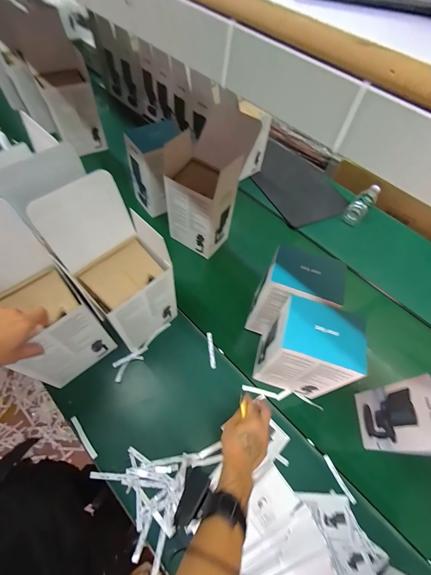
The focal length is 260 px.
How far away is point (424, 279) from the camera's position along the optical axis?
1.037 m

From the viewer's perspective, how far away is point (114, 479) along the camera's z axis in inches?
20.45

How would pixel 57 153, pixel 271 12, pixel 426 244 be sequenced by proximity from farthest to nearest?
1. pixel 426 244
2. pixel 57 153
3. pixel 271 12

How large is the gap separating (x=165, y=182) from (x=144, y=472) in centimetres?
64.7

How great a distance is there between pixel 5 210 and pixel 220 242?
56.2 centimetres

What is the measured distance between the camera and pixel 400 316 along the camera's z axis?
1.009 meters

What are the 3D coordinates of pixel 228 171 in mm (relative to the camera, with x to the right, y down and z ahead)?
(31, -268, 606)

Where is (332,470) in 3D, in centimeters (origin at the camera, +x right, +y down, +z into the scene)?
(25.0, 39.1, 56.4)

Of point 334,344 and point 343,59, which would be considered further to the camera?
point 334,344

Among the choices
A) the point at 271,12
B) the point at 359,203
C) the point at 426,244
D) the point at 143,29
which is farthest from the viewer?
the point at 426,244

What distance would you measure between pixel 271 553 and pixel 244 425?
0.223 metres

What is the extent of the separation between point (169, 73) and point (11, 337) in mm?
1135

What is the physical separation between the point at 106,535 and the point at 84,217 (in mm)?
617

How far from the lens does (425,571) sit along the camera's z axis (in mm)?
466

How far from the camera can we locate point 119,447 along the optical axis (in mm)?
550

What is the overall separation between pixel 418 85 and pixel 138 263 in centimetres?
46.9

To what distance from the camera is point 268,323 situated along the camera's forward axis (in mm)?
633

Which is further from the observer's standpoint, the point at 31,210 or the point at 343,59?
the point at 31,210

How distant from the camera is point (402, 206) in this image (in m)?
1.014

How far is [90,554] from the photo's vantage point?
1.429ft

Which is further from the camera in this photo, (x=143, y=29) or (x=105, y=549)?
(x=105, y=549)

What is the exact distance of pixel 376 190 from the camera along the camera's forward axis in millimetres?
1009

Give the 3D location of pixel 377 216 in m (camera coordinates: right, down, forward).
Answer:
(0.648, -0.285, 1.054)
